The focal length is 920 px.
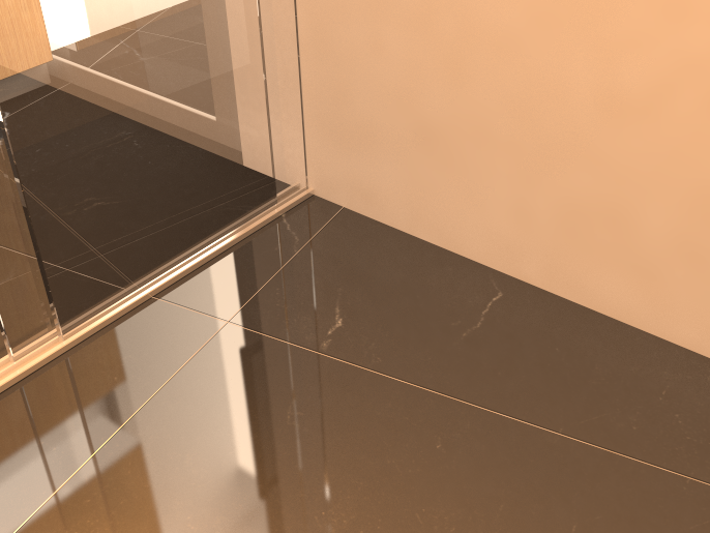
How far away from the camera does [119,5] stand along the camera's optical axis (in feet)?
6.46

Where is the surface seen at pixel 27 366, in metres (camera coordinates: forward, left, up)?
(2.12, 0.74, -0.23)

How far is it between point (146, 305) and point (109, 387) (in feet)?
0.97

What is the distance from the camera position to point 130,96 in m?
2.08

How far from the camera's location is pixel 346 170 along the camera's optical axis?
2.59m

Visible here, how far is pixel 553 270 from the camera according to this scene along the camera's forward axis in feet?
7.48

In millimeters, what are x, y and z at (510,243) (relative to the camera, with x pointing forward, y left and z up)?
(2328, -398, 58)

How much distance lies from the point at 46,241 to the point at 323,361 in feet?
2.19

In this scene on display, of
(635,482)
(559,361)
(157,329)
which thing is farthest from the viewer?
(157,329)

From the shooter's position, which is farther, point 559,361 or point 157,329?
point 157,329

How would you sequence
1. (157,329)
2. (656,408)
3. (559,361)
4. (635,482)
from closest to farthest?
(635,482) < (656,408) < (559,361) < (157,329)

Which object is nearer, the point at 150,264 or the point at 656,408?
the point at 656,408

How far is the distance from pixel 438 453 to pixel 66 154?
102 cm

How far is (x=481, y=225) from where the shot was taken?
7.75 ft

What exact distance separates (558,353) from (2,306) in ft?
4.12

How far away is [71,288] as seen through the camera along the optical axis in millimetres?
2149

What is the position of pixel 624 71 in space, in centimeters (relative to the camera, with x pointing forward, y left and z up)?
(190, -57, 41)

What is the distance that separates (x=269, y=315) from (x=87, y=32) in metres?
0.78

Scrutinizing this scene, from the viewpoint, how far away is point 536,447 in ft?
6.22

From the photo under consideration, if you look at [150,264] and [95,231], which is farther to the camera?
[150,264]

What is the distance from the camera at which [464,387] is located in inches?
80.6

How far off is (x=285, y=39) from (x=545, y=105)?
75cm

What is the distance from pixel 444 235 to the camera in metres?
2.47
